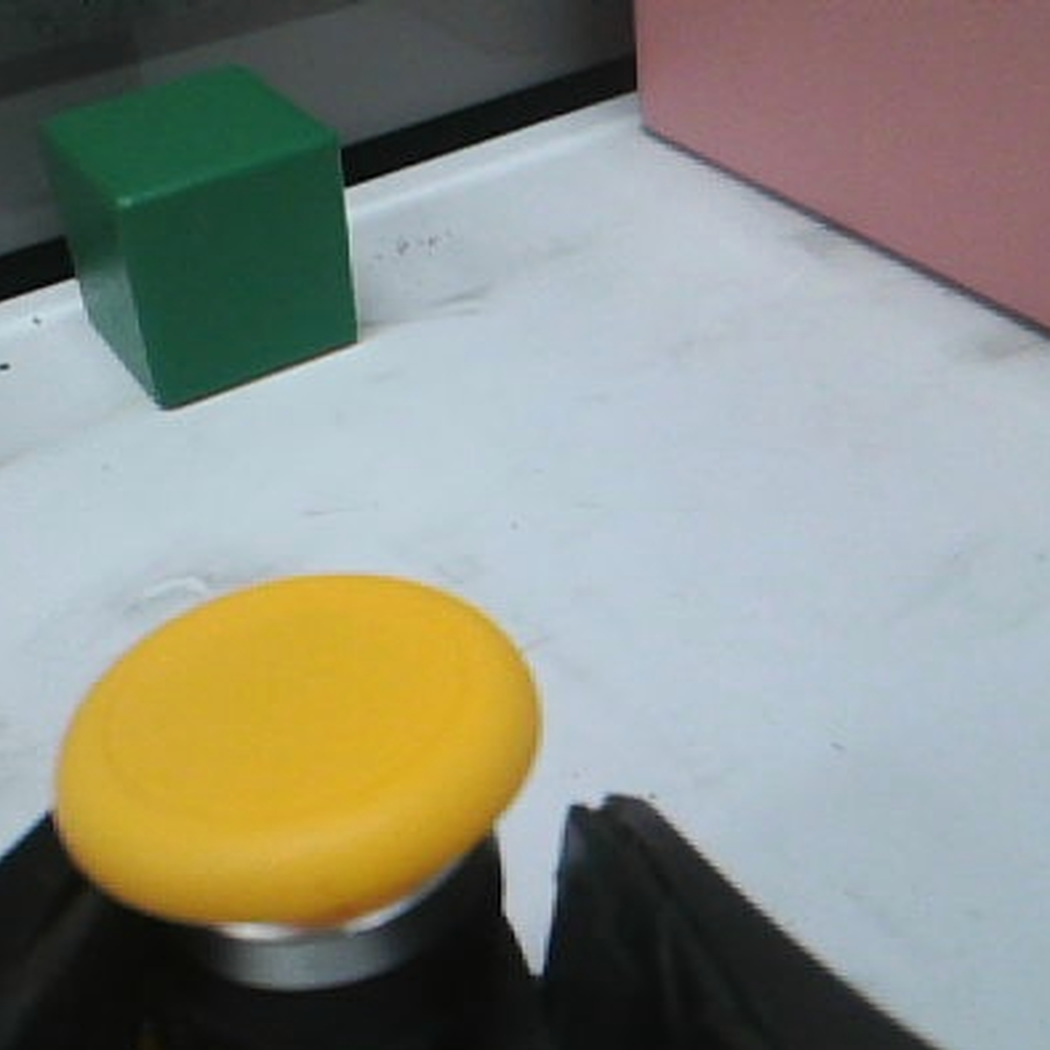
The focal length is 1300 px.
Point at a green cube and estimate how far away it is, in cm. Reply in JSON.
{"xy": [198, 187], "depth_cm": 25.5}
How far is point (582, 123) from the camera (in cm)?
36.7
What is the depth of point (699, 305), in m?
0.296
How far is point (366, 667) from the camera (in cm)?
10.5
